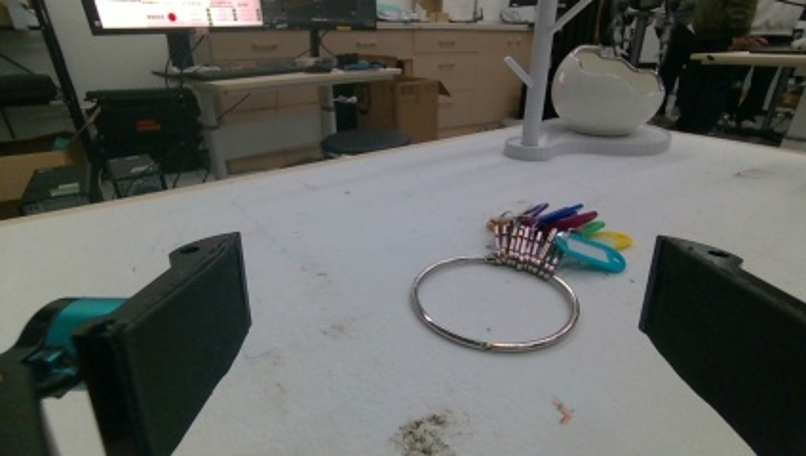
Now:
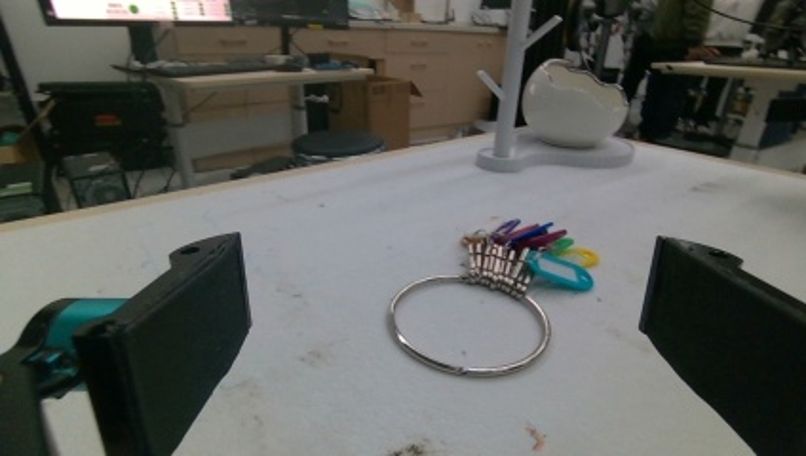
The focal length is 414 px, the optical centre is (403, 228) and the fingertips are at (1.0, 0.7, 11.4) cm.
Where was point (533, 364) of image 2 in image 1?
[561, 341]
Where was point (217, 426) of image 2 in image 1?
[241, 392]
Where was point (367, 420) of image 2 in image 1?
[389, 391]
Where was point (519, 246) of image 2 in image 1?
[547, 226]
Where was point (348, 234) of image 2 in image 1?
[373, 219]
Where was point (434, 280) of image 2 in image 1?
[458, 261]
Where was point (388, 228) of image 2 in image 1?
[413, 213]
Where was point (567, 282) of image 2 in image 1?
[598, 263]
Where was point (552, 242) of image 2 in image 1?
[582, 224]
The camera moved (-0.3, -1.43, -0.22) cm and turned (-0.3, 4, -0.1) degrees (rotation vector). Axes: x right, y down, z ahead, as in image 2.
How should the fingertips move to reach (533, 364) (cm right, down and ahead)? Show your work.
Same point in image 1: (561, 341)
Lens distortion: small
Without the rotation = (561, 341) rotated by (0.3, -4, 0.1) degrees = (528, 336)
Disparity in y = 336 - 364 = -28 px
Pixels from centre = 336 - 228 = 108 px
Depth = (focal length × move down - pixels from centre × move ahead) / disparity = (414 × (-1.43) - 108 × (-0.22)) / (-28) = (-592.02 - (-23.76)) / (-28) = -568.26 / (-28) = 20.3 cm
Right of the camera = (x - centre x) × depth / focal length = (533 - 403) × 20.3 / 414 = 6.4 cm
Down from the camera = (y - centre y) × depth / focal length = (364 - 228) × 20.3 / 414 = 6.7 cm
From the fingertips = (right, down, depth) - fingertips = (6.4, 6.7, 20.3) - (1.0, 0.7, 11.4) = (5.4, 6.0, 8.9) cm
Between the fingers? no
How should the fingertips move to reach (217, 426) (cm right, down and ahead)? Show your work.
Same point in image 1: (241, 392)
Lens distortion: small
Without the rotation = (241, 392) rotated by (0.3, -4, 0.1) degrees = (207, 394)
Disparity in y = 394 - 426 = -32 px
Pixels from centre = 394 - 228 = 166 px
Depth = (focal length × move down - pixels from centre × move ahead) / disparity = (414 × (-1.43) - 166 × (-0.22)) / (-32) = (-592.02 - (-36.52)) / (-32) = -555.5 / (-32) = 17.4 cm
Right of the camera = (x - centre x) × depth / focal length = (217 - 403) × 17.4 / 414 = -7.8 cm
Down from the camera = (y - centre y) × depth / focal length = (426 - 228) × 17.4 / 414 = 8.3 cm
From the fingertips = (right, down, depth) - fingertips = (-7.8, 8.3, 17.4) - (1.0, 0.7, 11.4) = (-8.8, 7.6, 6.0) cm
Between the fingers? no
